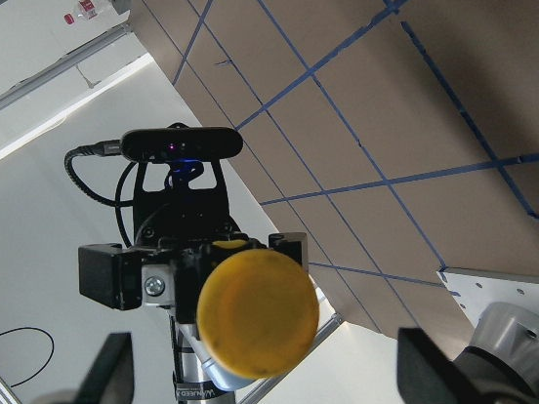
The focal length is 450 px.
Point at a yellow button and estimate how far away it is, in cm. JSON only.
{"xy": [258, 315], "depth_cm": 13.7}
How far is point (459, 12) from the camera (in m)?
0.491
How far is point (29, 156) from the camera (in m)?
2.378
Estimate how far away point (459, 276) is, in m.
0.786
